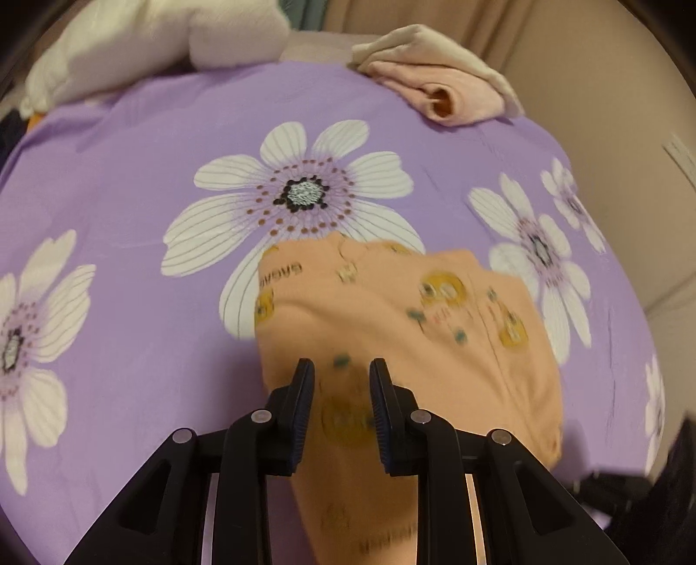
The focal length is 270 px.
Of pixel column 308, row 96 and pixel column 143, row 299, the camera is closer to pixel column 143, row 299.
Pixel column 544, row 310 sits two hundred eighteen millimetres from the camera.
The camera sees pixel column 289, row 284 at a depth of one hundred forty-eight millimetres.
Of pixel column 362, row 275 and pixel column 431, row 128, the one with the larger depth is pixel column 431, row 128.
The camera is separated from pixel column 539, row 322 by one hundred sixty-six millimetres.
